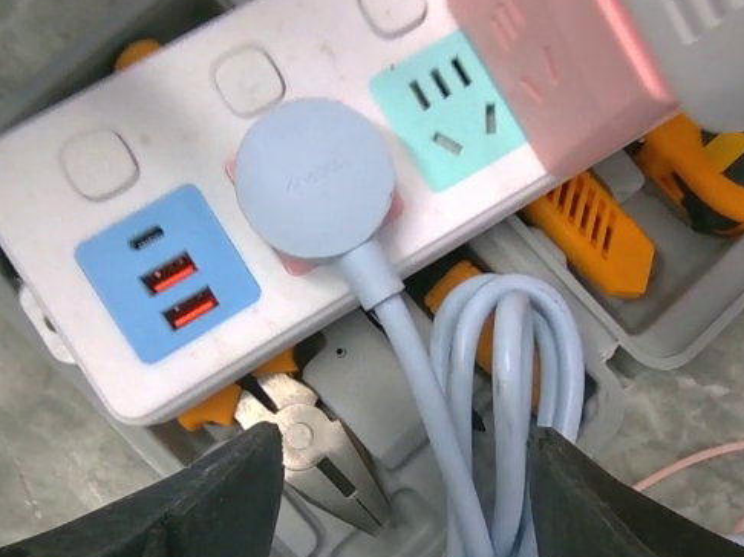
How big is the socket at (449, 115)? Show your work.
Physical size ≈ 3.4 cm
Edges: (413, 55), (481, 169)
Apparent size = √((481 − 413)² + (169 − 55)²) = 133 px
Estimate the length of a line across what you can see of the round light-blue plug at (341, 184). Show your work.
Physical size ≈ 3.5 cm
Edges: (293, 257), (378, 129)
Apparent size = √((378 − 293)² + (257 − 129)²) = 154 px
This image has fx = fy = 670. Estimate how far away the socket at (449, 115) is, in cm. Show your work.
Depth = focal length × physical size / apparent size = 670 × 3.4 / 133 = 17.1 cm
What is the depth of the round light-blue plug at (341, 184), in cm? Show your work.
Depth = focal length × physical size / apparent size = 670 × 3.5 / 154 = 15.2 cm
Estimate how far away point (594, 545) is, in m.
0.089
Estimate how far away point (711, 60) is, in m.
0.107
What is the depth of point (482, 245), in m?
0.205
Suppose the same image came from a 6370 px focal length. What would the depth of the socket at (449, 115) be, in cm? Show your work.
Depth = focal length × physical size / apparent size = 6370 × 3.4 / 133 = 162.8 cm
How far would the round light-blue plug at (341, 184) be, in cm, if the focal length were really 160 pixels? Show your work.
Depth = focal length × physical size / apparent size = 160 × 3.5 / 154 = 3.6 cm
